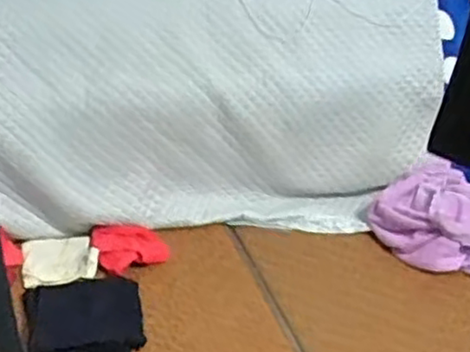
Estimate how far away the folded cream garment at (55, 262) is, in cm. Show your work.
Endpoints: (21, 265), (98, 257)
Actual size ≈ 16.9 cm
Apparent size = √((98 − 21)² + (265 − 257)²) = 77 px
Focal length ≈ 690 px
Distance from the camera = focal length × actual size ÷ apparent size = 690 × 16.9 ÷ 77 = 151.4 cm
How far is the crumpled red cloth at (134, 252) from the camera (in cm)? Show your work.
Endpoints: (90, 245), (167, 245)
Actual size ≈ 17.2 cm
Apparent size = 167 − 90 = 77 px
Distance from the camera = focal length × actual size ÷ apparent size = 690 × 17.2 ÷ 77 = 154.1 cm
